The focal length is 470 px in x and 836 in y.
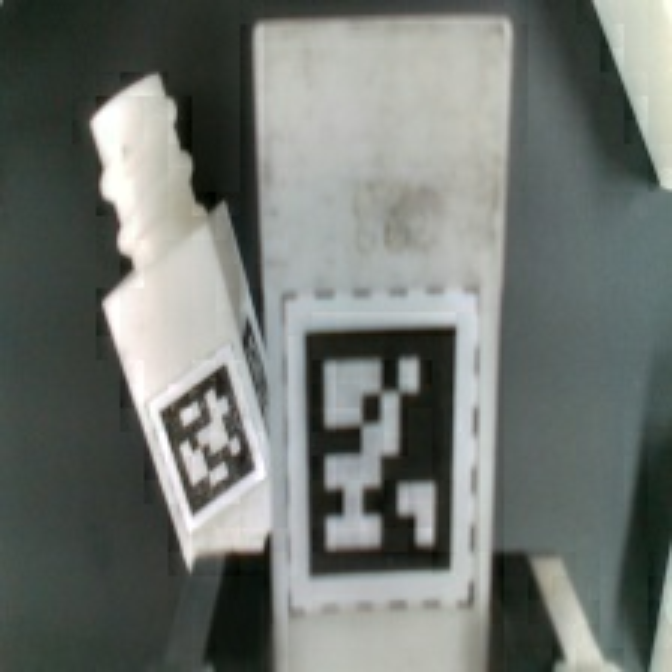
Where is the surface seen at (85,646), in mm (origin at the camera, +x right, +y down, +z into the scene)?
(-94, 65, 174)

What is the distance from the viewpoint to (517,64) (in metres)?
0.155

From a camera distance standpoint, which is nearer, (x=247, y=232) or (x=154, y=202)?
(x=154, y=202)

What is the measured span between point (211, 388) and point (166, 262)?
0.074 ft

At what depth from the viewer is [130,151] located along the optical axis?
4.97 inches

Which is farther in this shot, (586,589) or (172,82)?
(586,589)

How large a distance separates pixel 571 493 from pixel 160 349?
0.491 feet

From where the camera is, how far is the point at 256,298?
0.524ft

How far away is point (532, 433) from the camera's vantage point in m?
0.176

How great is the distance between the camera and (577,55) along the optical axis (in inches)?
6.16

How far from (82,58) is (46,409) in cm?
6.7

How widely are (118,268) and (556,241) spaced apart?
5.83 inches

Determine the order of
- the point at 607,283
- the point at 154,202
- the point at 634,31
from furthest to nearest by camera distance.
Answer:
the point at 607,283 > the point at 634,31 > the point at 154,202

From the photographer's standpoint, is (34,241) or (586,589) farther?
(586,589)

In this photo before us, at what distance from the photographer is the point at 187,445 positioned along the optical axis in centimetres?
13.4

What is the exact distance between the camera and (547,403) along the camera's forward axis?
0.572 feet

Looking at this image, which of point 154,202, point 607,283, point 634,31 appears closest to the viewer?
point 154,202

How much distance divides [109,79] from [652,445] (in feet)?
0.670

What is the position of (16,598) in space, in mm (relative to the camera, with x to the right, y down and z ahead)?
(-116, 54, 170)

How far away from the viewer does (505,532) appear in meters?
0.181

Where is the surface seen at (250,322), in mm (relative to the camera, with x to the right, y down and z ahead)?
(-29, -1, 152)

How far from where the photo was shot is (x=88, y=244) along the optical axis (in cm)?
15.3

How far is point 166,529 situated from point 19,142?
0.279 ft
